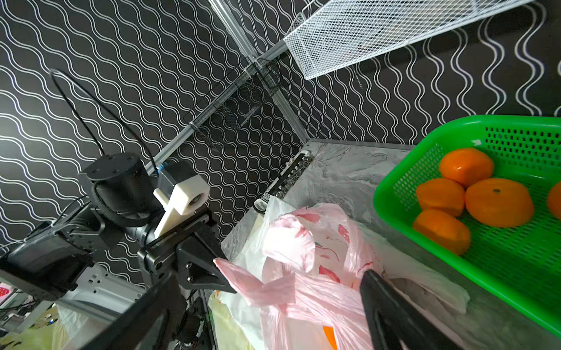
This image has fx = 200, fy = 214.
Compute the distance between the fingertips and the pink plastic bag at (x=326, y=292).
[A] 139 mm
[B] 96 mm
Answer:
[A]
